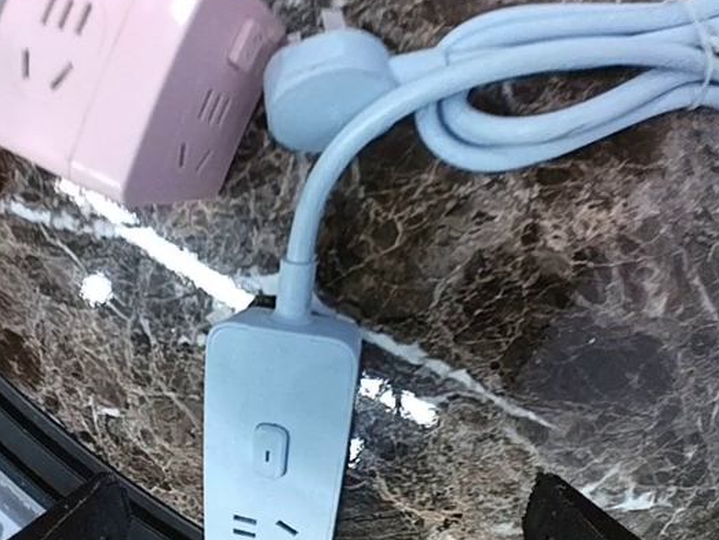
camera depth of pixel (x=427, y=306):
14.8 centimetres
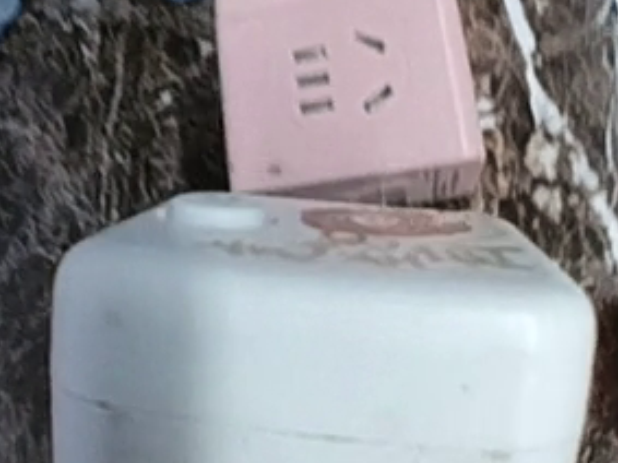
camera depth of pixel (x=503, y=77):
22.2 centimetres
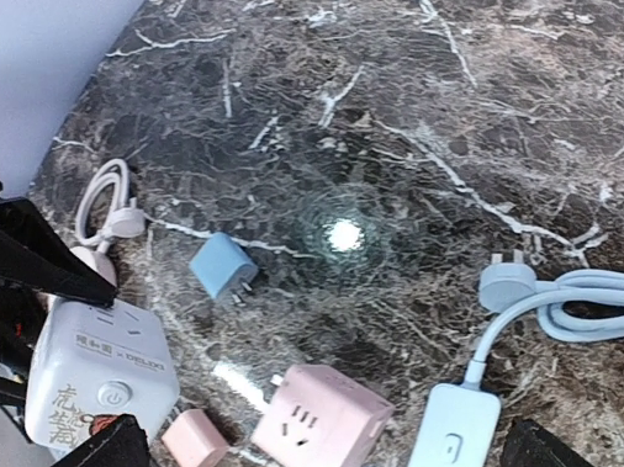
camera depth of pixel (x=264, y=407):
30.9 centimetres
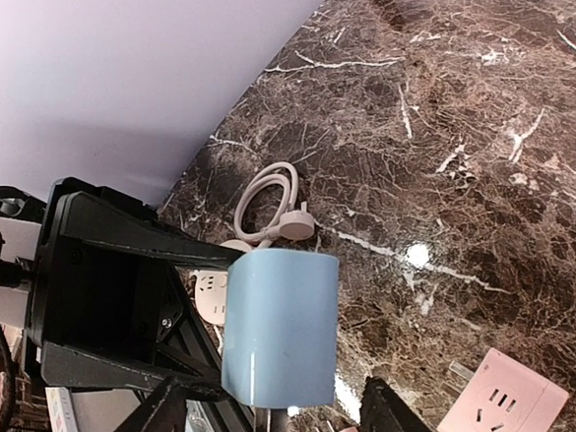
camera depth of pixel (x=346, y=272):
31.5 centimetres
